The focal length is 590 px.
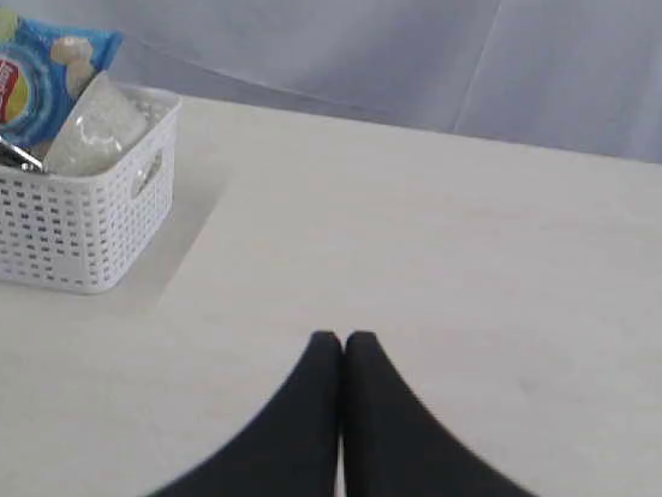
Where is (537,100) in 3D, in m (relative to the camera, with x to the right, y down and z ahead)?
(0.278, -0.200, 0.796)

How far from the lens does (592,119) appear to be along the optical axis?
0.804 meters

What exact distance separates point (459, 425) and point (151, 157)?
0.263m

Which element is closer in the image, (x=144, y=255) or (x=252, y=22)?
(x=144, y=255)

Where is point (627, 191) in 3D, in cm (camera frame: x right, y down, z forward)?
(29.1, -5.6, 58.7)

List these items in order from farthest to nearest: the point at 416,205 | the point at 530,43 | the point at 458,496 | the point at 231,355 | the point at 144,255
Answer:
the point at 530,43, the point at 416,205, the point at 144,255, the point at 231,355, the point at 458,496

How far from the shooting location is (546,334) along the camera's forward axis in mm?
406

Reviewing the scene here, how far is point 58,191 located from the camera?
0.344m

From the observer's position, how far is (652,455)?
33.6 cm

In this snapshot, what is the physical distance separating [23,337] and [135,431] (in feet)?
0.326

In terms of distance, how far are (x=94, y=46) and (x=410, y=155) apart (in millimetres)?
319

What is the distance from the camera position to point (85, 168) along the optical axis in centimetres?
36.2

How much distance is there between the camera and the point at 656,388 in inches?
14.86

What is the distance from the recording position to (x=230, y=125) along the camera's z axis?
0.614 metres

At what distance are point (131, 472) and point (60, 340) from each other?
10.4cm

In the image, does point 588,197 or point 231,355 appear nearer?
point 231,355

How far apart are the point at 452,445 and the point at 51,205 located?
1.090ft

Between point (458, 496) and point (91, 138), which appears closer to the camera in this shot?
point (458, 496)

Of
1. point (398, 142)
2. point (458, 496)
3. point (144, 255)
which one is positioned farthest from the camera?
point (398, 142)

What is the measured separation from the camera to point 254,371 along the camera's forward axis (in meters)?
0.351

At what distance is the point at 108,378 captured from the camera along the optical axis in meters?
0.336

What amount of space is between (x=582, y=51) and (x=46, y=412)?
721mm

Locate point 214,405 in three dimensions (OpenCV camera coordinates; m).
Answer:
(-0.064, 0.086, 0.330)
